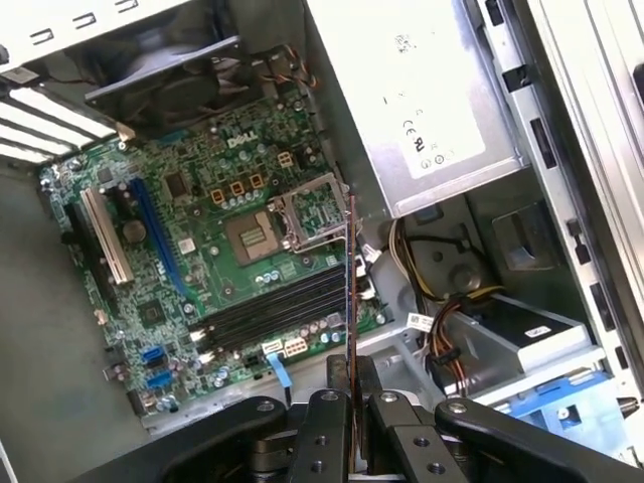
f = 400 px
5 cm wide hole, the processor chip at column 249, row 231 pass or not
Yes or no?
yes
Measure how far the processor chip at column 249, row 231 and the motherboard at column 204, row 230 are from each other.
4.0 cm
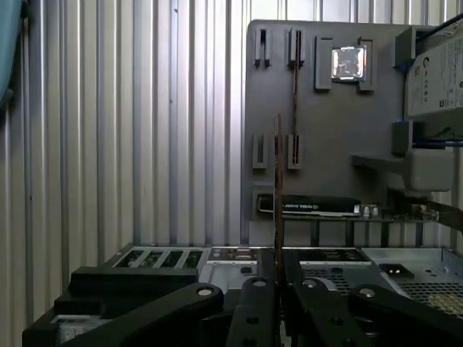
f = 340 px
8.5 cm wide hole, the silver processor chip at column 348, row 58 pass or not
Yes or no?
yes
